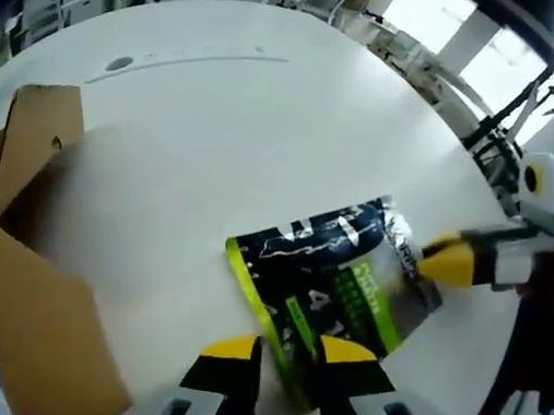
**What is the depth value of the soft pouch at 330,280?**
approx. 14.6 centimetres

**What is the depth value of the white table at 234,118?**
approx. 20.6 centimetres

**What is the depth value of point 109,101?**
approx. 17.7 centimetres

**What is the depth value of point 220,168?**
approx. 17.2 centimetres

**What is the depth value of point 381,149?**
approx. 26.1 centimetres

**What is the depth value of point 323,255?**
approx. 15.4 centimetres

